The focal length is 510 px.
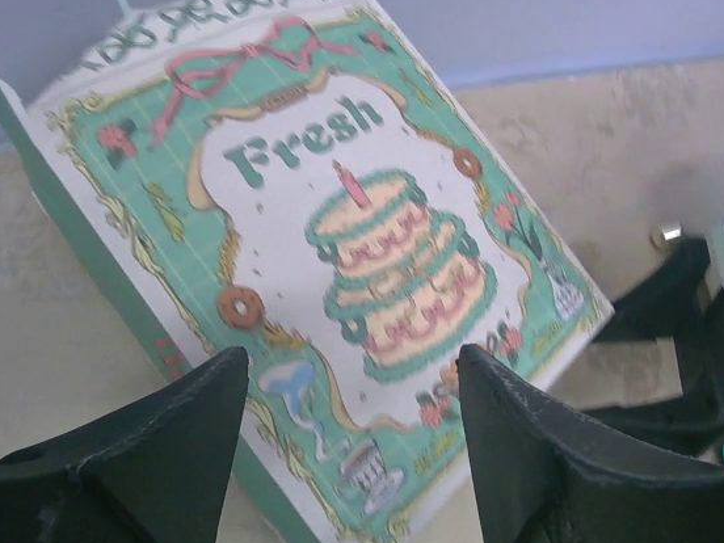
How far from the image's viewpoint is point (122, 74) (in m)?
0.228

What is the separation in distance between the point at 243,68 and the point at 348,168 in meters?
0.069

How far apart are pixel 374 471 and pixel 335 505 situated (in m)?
0.022

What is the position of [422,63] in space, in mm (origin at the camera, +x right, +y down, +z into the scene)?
(37, -124, 303)

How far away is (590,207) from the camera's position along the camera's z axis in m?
0.481

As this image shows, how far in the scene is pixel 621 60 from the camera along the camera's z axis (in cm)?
59.0

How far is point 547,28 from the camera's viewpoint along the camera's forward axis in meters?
0.479

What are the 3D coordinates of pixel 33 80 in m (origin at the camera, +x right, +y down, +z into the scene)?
(-0.196, -0.114, 0.308)

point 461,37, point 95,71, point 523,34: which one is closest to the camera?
point 95,71

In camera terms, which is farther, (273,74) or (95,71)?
(273,74)

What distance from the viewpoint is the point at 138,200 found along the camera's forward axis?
215 millimetres

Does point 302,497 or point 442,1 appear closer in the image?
point 302,497

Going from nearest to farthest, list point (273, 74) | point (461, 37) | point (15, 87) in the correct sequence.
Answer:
point (273, 74), point (15, 87), point (461, 37)

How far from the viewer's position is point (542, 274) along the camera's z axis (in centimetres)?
28.1

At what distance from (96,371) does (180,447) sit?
0.229m

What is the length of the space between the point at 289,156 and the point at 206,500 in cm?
16.7

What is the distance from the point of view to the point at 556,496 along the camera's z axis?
0.070 meters

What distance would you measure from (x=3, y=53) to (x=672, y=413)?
0.417 metres

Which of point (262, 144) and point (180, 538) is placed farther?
point (262, 144)

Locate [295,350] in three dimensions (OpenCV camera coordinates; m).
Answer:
(-0.028, 0.034, 0.219)

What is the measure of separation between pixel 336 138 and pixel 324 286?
7.7cm

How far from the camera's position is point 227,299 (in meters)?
0.216

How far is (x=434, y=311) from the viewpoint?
0.250 metres
